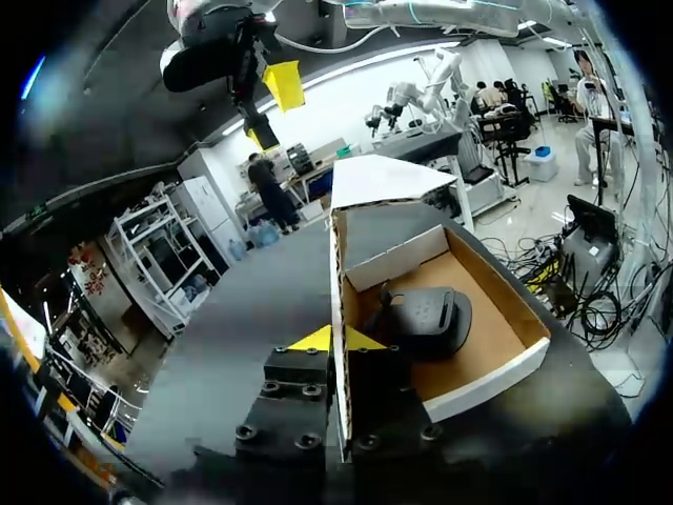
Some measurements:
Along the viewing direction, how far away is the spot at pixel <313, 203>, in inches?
164.9 in

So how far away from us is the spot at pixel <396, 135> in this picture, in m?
3.704 m

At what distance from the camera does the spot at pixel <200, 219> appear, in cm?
346.4 cm

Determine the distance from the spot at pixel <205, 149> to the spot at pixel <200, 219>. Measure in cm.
191.2 cm

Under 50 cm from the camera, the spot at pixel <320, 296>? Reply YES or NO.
YES

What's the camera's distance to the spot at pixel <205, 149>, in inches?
160.9 in

